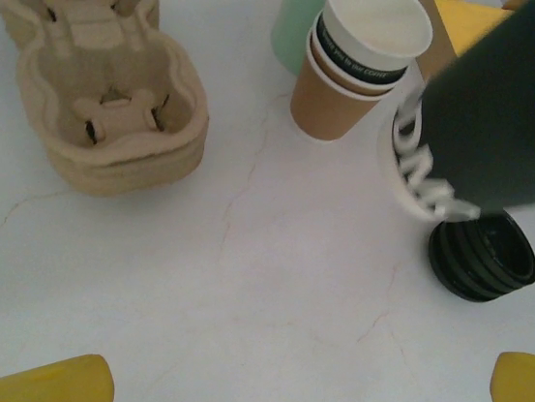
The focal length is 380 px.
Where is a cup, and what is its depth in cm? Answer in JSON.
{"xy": [376, 36], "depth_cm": 27.1}
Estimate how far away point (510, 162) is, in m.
0.131
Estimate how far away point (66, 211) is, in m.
0.291
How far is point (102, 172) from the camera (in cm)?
23.2
